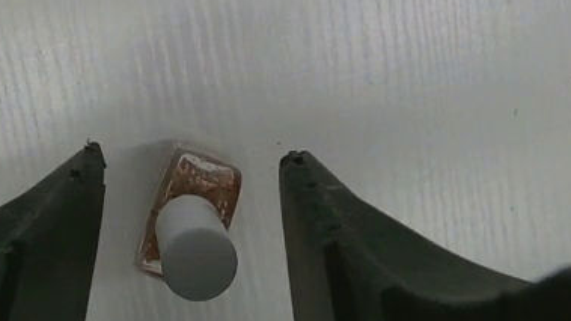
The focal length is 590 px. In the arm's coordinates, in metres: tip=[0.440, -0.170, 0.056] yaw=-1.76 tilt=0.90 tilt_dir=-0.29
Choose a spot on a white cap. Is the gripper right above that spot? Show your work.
White cap: at (199, 258)
Where the gripper would land: (195, 163)
Offset right in the picture ≈ -0.002 m
Offset up in the picture ≈ -0.015 m
Picture right, in the arm's axes = (cos(yaw), sin(yaw)) = (cos(-1.76), sin(-1.76)) = (-0.188, -0.982)
Picture up, in the arm's axes = (-sin(yaw), cos(yaw)) = (0.982, -0.188)
Move = offset right × picture right + offset up × picture up = -0.002 × (-0.188, -0.982) + (-0.015) × (0.982, -0.188) = (-0.014, 0.005) m
New position = tip + move = (0.440, -0.170) + (-0.014, 0.005) = (0.426, -0.165) m
Distance to move = √((-0.014)² + 0.005²) = 0.015 m
Lined up (within 0.02 m)? 0.015 < 0.02, so yes
